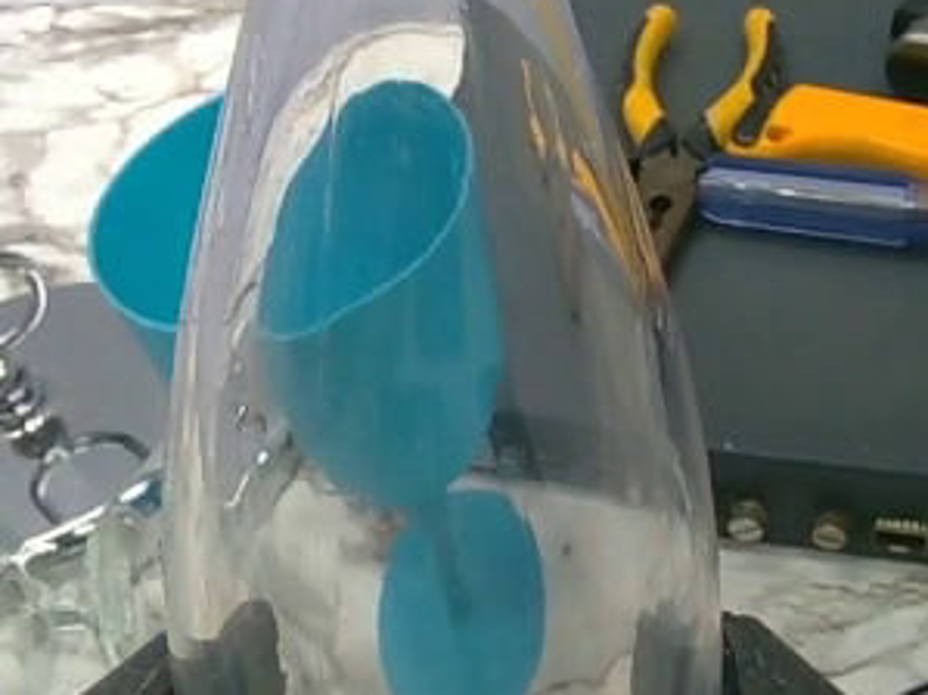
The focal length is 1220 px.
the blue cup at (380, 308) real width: 18 mm
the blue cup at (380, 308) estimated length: 29 mm
